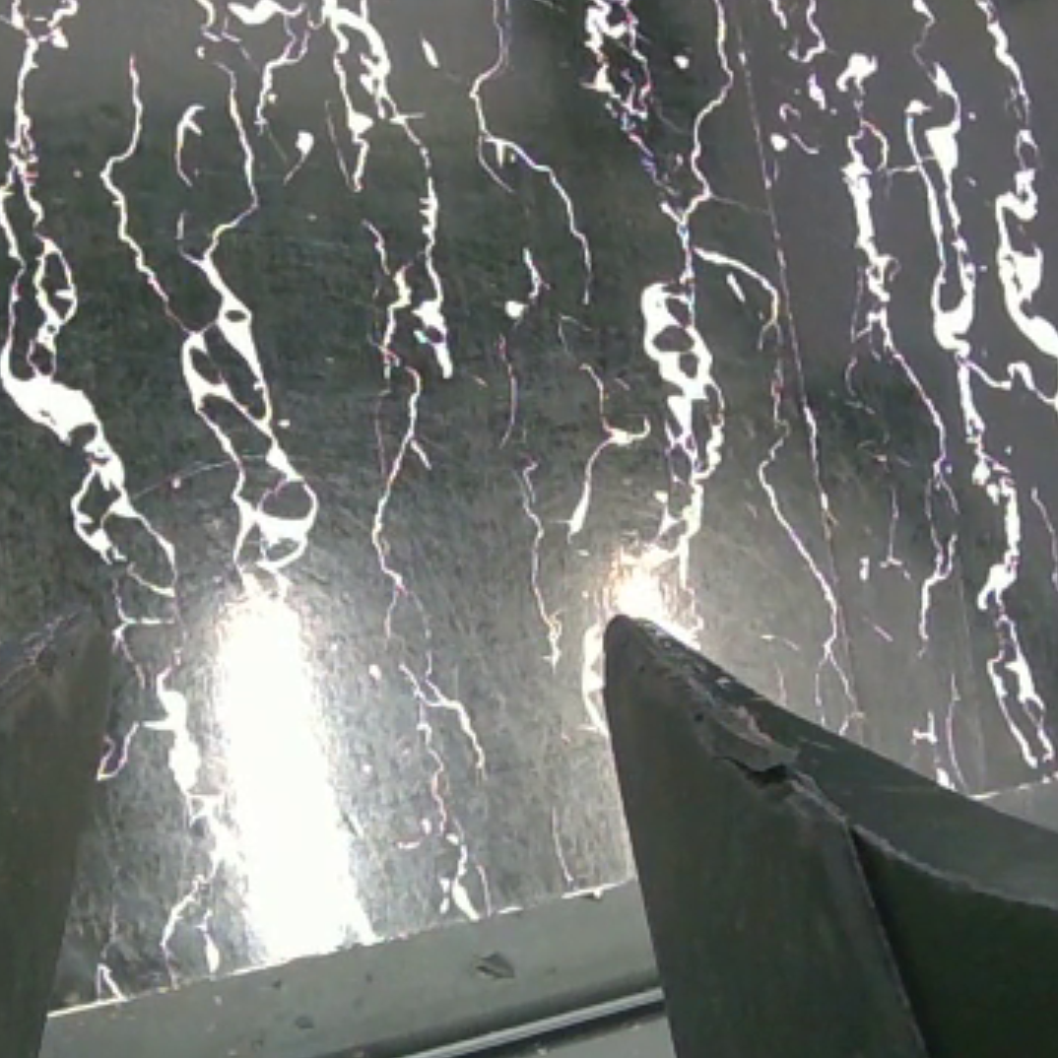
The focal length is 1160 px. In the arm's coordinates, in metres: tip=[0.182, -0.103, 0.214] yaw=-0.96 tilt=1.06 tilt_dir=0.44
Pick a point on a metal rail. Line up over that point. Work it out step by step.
Metal rail: at (557, 1026)
Where the gripper would land: (168, 655)
Gap right in the picture ~ 0.129 m
Gap up in the picture ~ -0.117 m
Picture right, in the arm's axes = (cos(yaw), sin(yaw)) = (cos(-0.96), sin(-0.96)) = (0.574, -0.819)
Picture up, in the arm's axes = (-sin(yaw), cos(yaw)) = (0.819, 0.574)
Move = gap right * picture right + gap up * picture up = 0.129 * (0.574, -0.819) + (-0.117) * (0.819, 0.574) = (-0.022, -0.173) m
Target = tip + move = (0.182, -0.103) + (-0.022, -0.173) = (0.160, -0.276) m
Length of the move = sqrt((-0.022)**2 + (-0.173)**2) = 0.174 m
Already lined up (within 0.02 m)? 0.174 >= 0.02, so no
